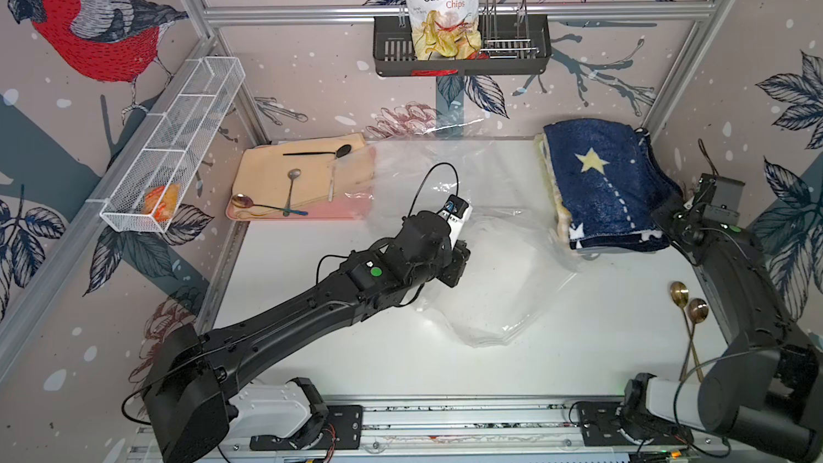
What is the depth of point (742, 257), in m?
0.548
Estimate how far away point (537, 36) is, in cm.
95.5
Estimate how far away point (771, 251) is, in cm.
82.3
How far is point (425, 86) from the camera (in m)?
1.164
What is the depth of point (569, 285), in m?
0.829
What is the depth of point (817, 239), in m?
0.726
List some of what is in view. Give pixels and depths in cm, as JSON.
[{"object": "gold spoon pair", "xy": [678, 292], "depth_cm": 89.9}, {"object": "silver white-handled spoon", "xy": [335, 160], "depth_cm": 117.0}, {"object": "black spoon", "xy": [342, 150], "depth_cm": 120.6}, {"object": "beige wooden cutting board", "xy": [329, 166], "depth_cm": 116.7}, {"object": "pink tray", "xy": [327, 176], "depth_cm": 114.6}]
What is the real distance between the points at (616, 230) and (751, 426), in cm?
46.0
